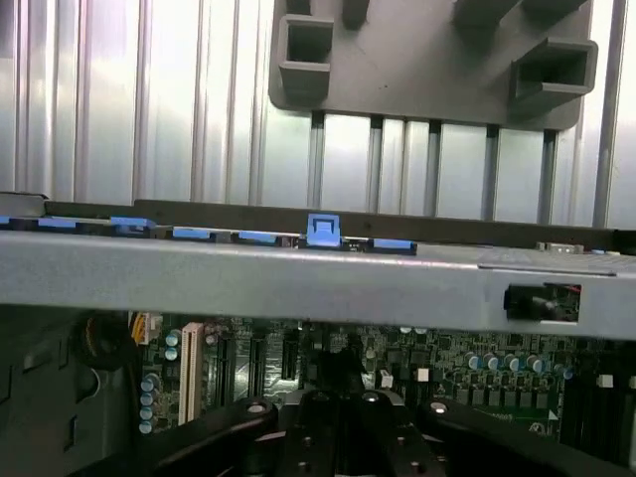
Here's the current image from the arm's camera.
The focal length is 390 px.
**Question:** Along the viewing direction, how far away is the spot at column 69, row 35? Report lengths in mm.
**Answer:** about 253 mm

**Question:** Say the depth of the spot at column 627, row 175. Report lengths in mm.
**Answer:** about 266 mm

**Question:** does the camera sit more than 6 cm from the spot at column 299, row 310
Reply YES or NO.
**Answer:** YES

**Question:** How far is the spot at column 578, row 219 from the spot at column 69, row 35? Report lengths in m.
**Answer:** about 0.362 m

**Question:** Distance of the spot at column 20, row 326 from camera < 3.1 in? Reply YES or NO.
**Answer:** NO

